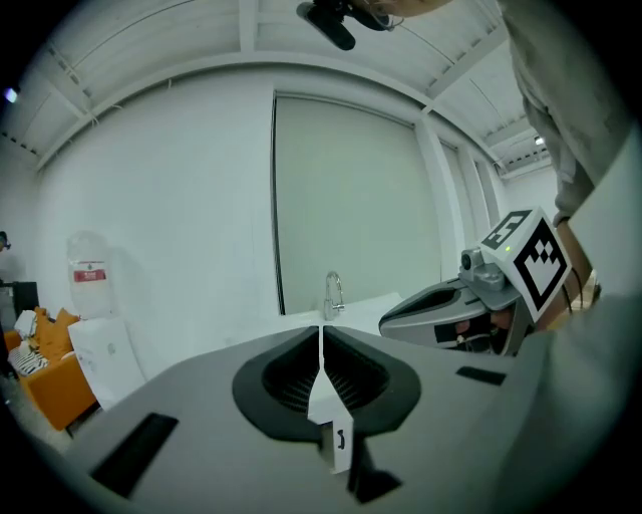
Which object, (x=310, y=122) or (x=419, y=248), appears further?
(x=419, y=248)

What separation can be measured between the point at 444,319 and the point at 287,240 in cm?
89.5

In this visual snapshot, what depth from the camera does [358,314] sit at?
2.653 feet

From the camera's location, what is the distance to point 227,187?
0.71 meters

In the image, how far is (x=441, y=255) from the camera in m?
1.31

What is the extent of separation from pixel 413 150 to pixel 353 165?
35.53 inches

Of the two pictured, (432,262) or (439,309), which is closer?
(439,309)

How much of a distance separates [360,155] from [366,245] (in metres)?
0.77

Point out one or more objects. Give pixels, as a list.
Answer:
- handle (339, 440)

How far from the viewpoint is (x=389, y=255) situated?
112.2 centimetres

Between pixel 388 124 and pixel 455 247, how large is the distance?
143.8 centimetres

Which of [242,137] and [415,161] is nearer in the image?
[242,137]

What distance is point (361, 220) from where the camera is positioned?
1072 millimetres

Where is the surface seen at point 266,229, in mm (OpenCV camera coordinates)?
(-278, -135, 754)

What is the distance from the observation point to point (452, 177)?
4.322 ft

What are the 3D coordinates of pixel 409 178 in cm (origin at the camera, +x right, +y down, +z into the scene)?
(86.5, -74.5, 124.5)

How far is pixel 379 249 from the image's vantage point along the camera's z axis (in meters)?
1.10

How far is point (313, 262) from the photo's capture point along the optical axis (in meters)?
0.96
